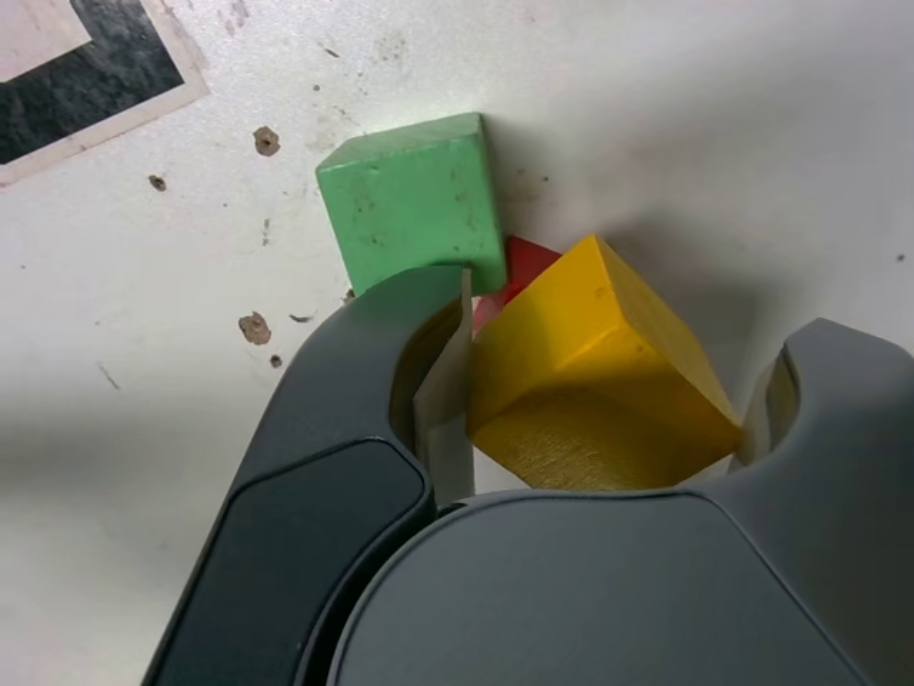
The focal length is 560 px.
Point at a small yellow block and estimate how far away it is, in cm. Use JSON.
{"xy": [600, 373], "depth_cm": 10.3}
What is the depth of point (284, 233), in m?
0.183
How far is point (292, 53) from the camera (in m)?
0.157
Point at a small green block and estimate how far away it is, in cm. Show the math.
Position in the image: (410, 199)
Edges: (333, 229), (494, 199)
Span in the image = √((494 - 333)² + (229 - 199)²) = 164 px
Real span ≈ 4.2 cm
Depth = focal length × real span / span in the image = 560 × 4.2 / 164 = 14.3 cm
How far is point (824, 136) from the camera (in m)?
0.165
